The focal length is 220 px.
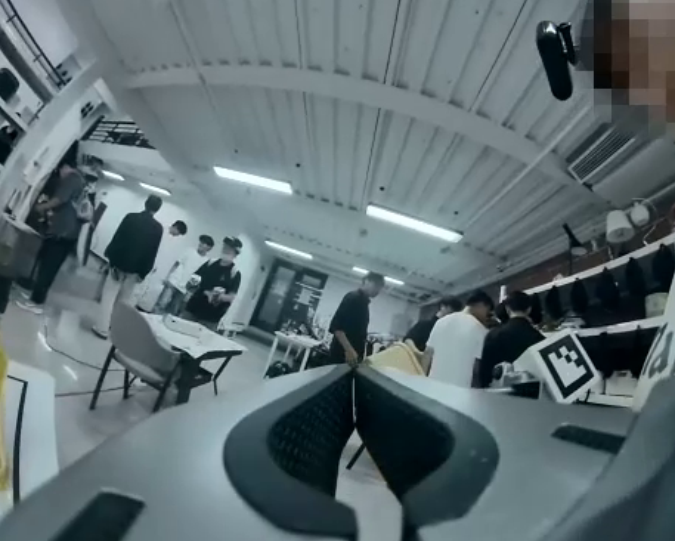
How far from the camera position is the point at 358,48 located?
123.7 centimetres

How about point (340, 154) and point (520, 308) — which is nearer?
point (520, 308)

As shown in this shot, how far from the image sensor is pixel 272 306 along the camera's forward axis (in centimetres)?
493.2

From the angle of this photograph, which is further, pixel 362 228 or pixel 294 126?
pixel 362 228

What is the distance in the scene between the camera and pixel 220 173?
288.3cm

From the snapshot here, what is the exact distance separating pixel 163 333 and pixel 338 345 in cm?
142.7

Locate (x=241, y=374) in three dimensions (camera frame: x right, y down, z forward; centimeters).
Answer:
(-140.7, 152.7, 302.8)

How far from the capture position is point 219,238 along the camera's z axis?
4.56 metres

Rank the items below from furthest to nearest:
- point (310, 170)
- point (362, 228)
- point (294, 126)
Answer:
point (362, 228)
point (310, 170)
point (294, 126)

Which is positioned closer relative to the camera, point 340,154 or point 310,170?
point 340,154

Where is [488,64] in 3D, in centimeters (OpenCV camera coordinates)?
(103.6, -143.9, 99.9)

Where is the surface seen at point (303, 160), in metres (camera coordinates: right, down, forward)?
(-0.471, -1.473, 2.794)

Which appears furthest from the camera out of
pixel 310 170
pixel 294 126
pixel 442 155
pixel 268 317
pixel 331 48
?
pixel 268 317

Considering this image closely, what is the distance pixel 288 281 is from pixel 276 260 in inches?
22.54

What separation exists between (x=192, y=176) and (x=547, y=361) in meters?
4.93

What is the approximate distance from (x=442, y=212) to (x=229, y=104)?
3.05 metres

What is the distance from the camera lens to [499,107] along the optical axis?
4.109 ft

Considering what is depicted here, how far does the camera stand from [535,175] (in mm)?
1629

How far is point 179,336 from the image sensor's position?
4.430 feet

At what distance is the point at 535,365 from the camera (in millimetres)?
160

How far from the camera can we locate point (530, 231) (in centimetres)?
238.9

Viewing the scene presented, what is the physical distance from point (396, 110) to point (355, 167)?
114.5 cm

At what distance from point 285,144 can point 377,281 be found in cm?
205.3
